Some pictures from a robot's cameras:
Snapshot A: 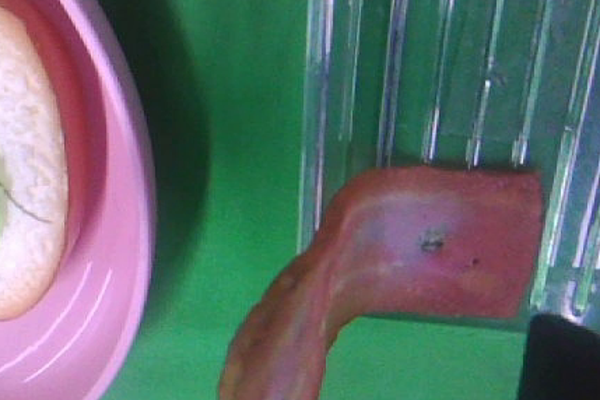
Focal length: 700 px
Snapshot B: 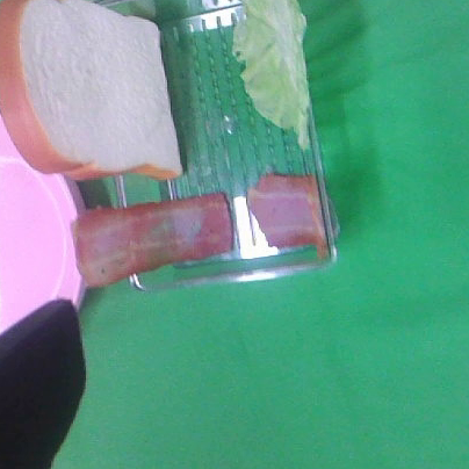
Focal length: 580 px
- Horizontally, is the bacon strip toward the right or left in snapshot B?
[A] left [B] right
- A
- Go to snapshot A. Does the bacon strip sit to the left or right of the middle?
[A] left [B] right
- B
